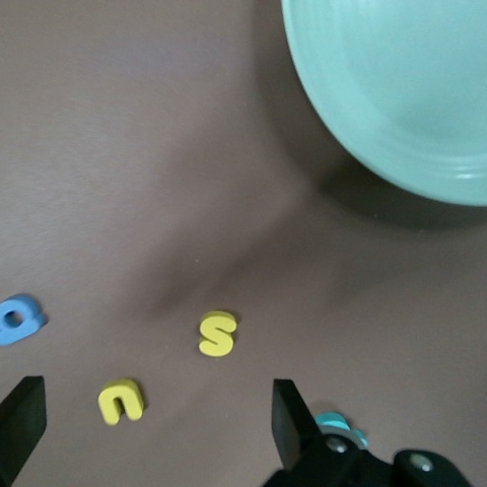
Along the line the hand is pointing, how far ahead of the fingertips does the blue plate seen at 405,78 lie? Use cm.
About 4.0 cm.

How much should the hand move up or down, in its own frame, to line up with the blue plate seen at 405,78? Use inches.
5.4 in up.

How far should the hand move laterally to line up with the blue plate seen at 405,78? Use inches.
4.6 in right.

